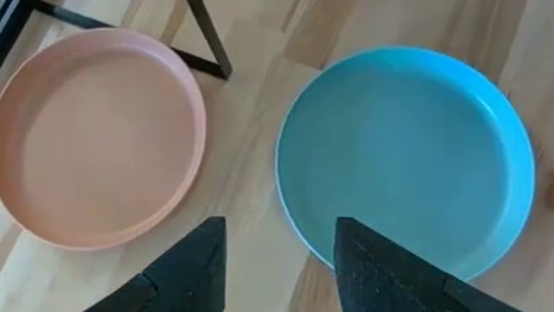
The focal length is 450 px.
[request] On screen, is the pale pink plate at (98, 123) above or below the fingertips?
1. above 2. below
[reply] 1
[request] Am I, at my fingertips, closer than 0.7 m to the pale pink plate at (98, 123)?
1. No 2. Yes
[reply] 2
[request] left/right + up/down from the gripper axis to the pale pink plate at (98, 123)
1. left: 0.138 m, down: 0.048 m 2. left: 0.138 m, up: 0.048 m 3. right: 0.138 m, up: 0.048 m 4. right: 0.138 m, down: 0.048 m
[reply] 1
